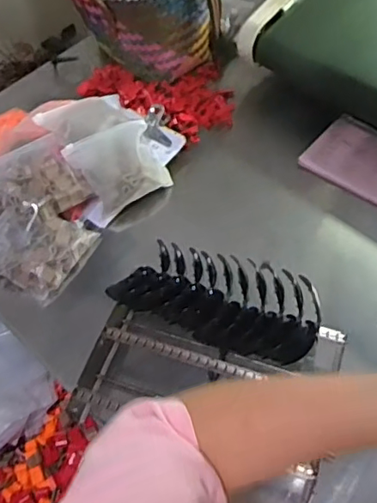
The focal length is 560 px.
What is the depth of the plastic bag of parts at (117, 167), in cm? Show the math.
Endpoints: (88, 216), (172, 181)
Physical size ≈ 15.2 cm
Size in the image = √((172 − 88)² + (216 − 181)²) = 91 px
Distance from the camera = focal length × physical size / size in the image = 560 × 15.2 / 91 = 93.5 cm
